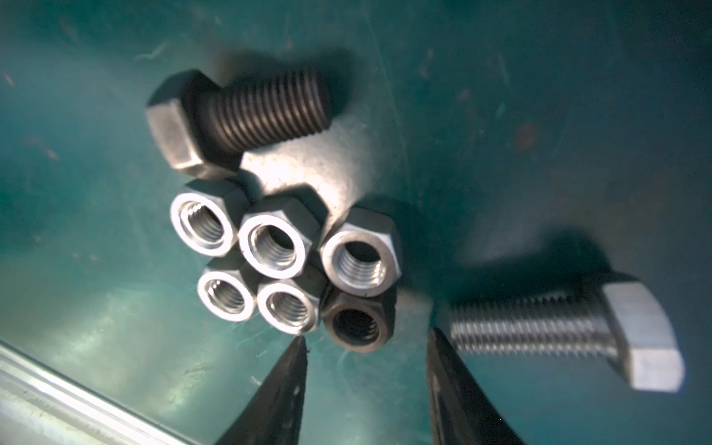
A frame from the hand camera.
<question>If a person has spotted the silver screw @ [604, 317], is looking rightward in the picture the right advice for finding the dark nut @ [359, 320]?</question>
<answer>no</answer>
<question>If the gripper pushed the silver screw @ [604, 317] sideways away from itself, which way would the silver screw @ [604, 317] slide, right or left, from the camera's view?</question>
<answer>right</answer>
